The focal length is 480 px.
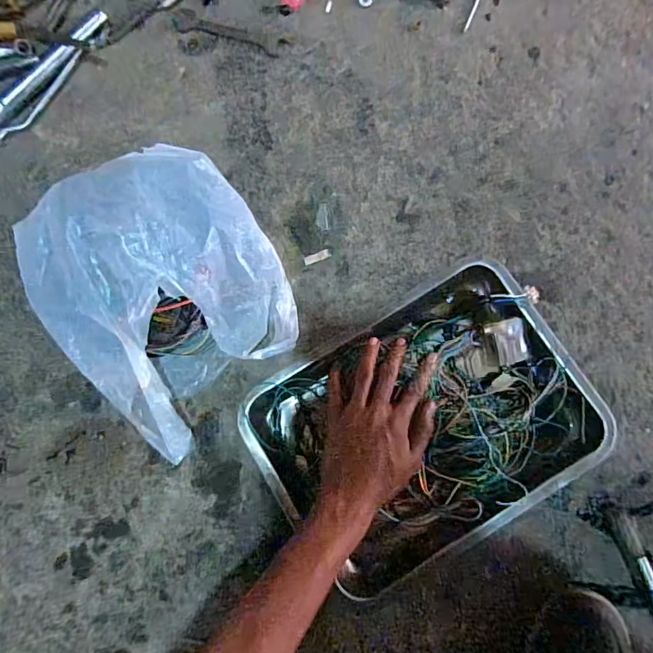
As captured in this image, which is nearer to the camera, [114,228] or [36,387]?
[114,228]

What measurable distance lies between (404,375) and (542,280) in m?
0.214

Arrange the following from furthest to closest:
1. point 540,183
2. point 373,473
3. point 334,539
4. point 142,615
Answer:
point 540,183 → point 142,615 → point 373,473 → point 334,539

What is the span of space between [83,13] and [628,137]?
0.736 metres

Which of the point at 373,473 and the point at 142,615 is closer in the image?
the point at 373,473

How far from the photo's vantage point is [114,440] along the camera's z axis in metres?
0.577

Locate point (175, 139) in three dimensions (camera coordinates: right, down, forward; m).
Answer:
(-0.197, -0.245, 0.621)

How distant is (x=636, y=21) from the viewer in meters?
0.632

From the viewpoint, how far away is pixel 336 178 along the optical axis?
2.002 feet

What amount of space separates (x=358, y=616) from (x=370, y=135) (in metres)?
0.578

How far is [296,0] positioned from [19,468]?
2.282 ft

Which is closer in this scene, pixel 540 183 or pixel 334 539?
pixel 334 539

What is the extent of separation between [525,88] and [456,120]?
0.102 m

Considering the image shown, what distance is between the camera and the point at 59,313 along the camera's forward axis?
52.9 cm

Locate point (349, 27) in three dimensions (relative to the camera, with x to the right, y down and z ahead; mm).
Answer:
(31, -400, 637)

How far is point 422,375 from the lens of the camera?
53.0 cm

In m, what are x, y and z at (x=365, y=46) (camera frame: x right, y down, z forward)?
(0.052, -0.374, 0.633)

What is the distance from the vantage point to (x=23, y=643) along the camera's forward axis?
0.547m

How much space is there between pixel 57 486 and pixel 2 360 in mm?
171

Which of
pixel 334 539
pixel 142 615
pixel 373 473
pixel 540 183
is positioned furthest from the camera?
pixel 540 183

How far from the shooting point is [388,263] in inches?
23.43

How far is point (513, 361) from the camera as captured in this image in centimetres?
54.9

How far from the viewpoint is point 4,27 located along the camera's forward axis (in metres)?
0.626
